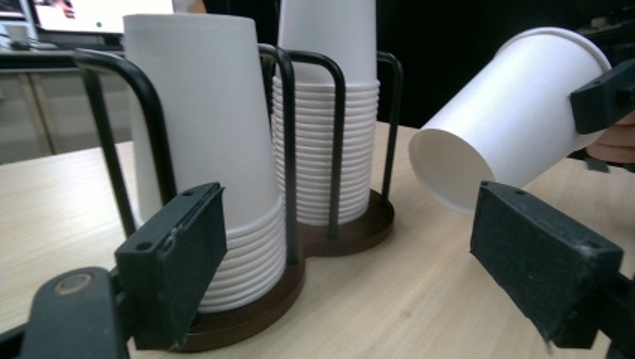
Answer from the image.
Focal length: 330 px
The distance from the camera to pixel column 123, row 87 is 141.9 centimeters.
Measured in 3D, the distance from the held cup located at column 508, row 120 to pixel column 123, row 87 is 162.4 centimeters.
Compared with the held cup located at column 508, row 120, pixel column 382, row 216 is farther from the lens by 10.2 centimeters.
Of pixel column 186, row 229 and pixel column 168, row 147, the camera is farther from pixel column 168, row 147.
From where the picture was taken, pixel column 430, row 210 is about 28.5 centimeters away.
